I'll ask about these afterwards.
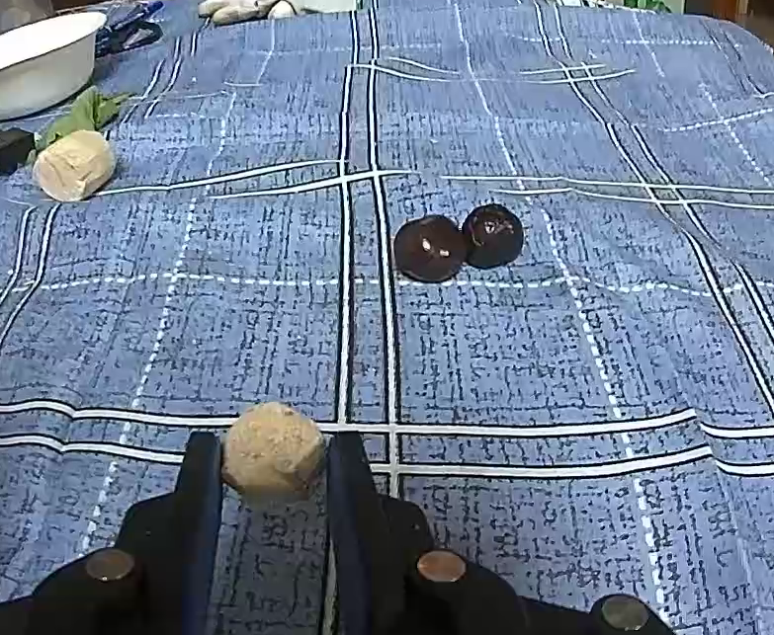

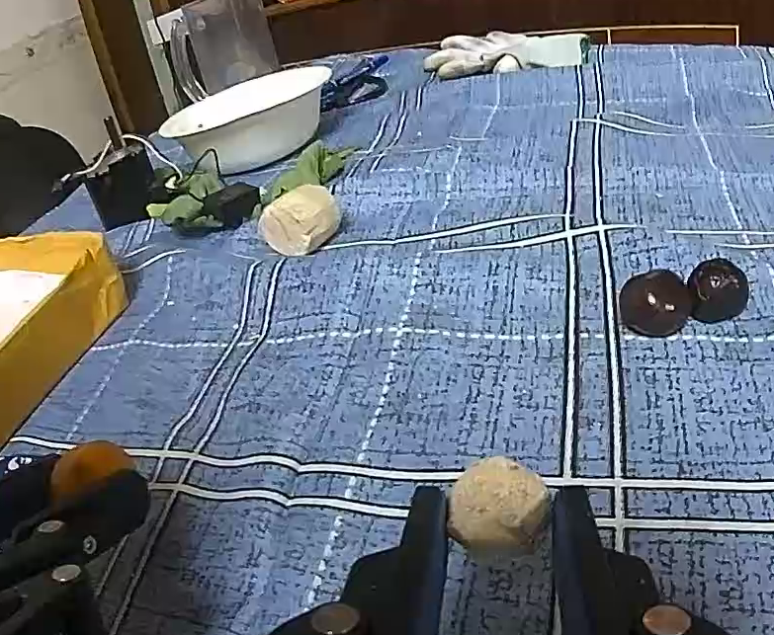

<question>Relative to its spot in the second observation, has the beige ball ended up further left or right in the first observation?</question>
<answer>left</answer>
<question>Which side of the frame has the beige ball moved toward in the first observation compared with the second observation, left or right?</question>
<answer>left</answer>
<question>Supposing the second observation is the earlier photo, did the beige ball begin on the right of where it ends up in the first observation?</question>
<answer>yes</answer>
